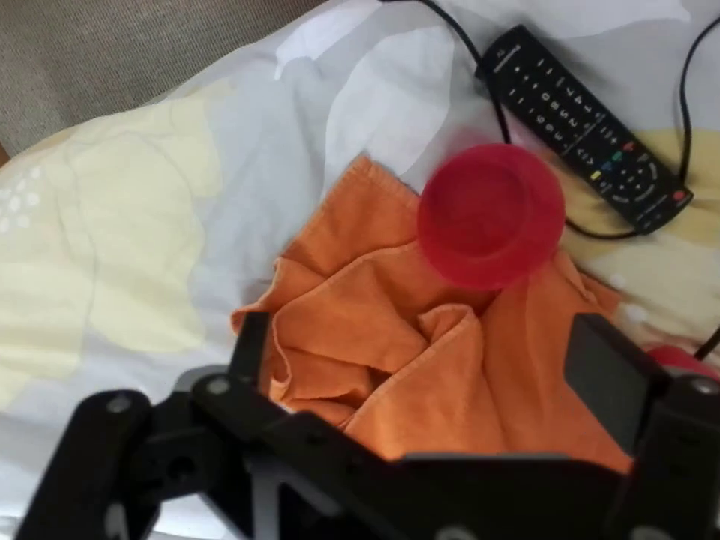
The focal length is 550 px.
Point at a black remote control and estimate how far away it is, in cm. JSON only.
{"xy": [584, 127], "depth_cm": 44.4}
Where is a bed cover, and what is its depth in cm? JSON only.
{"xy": [130, 247], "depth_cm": 50.2}
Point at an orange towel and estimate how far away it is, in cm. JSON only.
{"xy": [385, 315], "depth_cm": 49.5}
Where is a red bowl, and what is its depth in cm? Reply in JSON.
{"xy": [489, 217], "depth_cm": 48.6}
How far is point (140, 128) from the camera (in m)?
0.510
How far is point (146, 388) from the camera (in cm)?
54.5
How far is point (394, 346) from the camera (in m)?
0.502
